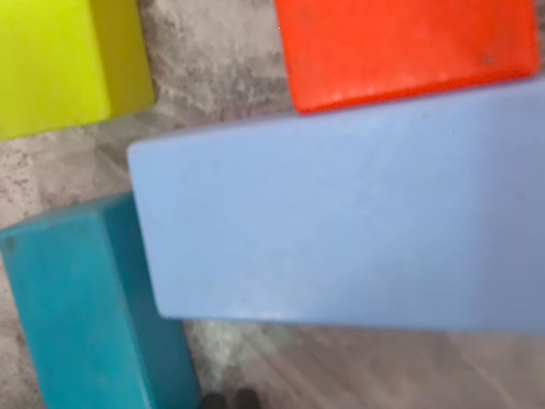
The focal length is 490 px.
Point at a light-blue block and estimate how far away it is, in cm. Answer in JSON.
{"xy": [381, 215], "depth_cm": 6.4}
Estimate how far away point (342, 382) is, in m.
0.088
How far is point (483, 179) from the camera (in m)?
0.058
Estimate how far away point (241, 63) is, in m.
0.086
